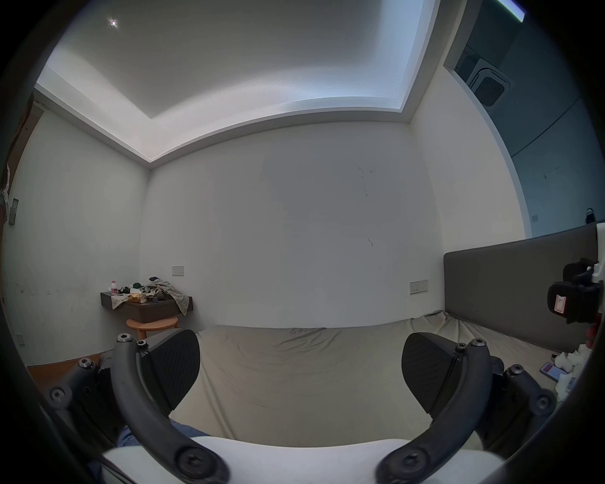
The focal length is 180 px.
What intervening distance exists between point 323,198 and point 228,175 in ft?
3.09

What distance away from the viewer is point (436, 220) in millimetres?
1285

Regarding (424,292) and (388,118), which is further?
(388,118)

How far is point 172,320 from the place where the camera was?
1078 mm

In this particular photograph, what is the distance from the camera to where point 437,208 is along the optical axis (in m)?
1.30

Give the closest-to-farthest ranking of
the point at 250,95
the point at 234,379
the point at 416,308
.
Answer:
the point at 234,379, the point at 416,308, the point at 250,95

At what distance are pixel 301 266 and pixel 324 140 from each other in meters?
1.16

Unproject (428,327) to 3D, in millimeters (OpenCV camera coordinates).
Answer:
(870, 585, 959)

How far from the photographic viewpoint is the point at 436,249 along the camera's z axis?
1.26m

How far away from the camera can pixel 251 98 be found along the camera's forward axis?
144.5 centimetres

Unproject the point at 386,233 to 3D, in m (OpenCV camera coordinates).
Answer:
(0.668, -0.077, 1.332)

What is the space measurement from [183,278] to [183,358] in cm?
183.6

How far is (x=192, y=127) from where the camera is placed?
1.65 metres

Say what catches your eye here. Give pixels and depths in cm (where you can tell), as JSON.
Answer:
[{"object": "round wooden stool", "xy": [151, 326]}, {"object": "cluttered wall shelf", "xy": [147, 297], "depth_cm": 103.9}, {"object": "phone", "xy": [551, 371]}]

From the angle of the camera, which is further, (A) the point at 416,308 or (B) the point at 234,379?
(A) the point at 416,308

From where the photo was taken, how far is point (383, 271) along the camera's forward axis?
129.8 centimetres

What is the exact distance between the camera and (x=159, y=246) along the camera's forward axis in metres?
1.58

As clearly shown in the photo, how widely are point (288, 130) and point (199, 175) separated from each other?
103.4 centimetres
